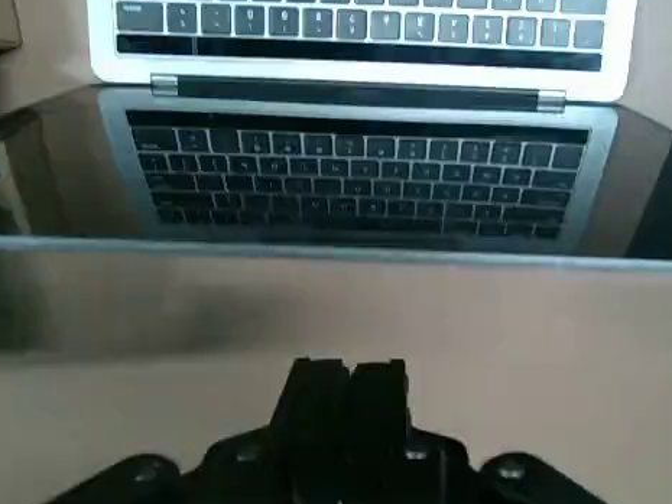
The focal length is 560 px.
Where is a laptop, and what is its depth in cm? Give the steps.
Location: (369, 48)
Endpoints: (91, 57), (629, 57)
Span in pixels = 629 - 91 = 538 px
Actual span ~ 30.6 cm
Distance = focal length * actual span / span in pixels = 560 * 30.6 / 538 = 31.9 cm
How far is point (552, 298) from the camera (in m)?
0.352
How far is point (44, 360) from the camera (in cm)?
36.5
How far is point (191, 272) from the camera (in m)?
0.350
